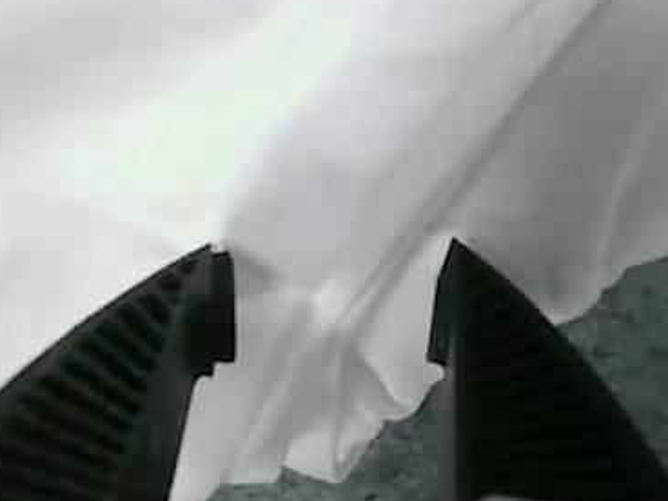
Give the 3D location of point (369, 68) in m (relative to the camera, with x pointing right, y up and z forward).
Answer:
(0.005, 0.026, 0.118)

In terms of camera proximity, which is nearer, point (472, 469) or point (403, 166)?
point (472, 469)

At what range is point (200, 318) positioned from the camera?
120 mm

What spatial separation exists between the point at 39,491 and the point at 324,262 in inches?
2.54

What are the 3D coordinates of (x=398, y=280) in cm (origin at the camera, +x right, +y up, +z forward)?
(1.1, -0.5, 14.2)

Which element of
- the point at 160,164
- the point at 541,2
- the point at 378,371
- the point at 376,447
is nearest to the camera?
the point at 541,2

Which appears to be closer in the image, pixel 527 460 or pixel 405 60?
pixel 527 460

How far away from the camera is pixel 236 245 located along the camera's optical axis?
13.9 cm

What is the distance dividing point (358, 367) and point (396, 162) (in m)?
0.05

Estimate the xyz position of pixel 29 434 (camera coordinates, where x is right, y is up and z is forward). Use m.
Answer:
(-0.033, -0.020, 0.092)

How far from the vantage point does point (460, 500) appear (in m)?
0.09

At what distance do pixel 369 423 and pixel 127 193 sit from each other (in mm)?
67

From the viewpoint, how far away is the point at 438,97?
0.12m

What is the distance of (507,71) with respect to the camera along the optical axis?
115 millimetres

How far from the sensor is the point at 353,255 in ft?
0.45

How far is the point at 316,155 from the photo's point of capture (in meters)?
0.13

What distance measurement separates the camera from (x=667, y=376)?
0.554 ft

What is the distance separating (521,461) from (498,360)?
0.055 feet

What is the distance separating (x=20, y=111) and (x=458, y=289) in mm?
76

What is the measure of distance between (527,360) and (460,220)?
0.113 feet

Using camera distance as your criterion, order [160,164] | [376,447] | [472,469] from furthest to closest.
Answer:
[376,447]
[160,164]
[472,469]

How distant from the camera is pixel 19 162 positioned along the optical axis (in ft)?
0.46

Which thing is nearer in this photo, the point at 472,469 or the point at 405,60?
the point at 472,469
